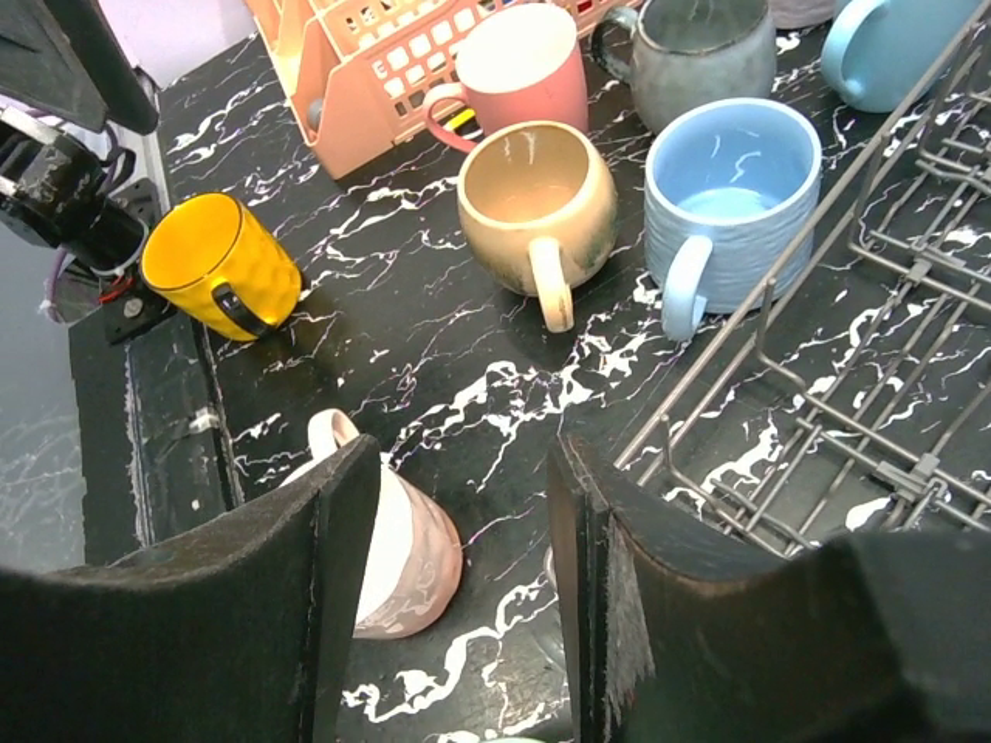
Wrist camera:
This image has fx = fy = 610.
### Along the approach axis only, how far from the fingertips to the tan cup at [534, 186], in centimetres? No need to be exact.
28 cm

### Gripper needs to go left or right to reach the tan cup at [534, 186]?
right

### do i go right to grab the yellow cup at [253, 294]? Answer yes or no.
no

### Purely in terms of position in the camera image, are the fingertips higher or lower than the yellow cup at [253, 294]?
lower

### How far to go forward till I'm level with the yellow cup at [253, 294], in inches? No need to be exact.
10 in

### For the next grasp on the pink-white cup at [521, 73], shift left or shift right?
right

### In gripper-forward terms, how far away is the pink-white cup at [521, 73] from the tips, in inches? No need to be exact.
12 in

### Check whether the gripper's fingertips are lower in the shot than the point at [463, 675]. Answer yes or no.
no

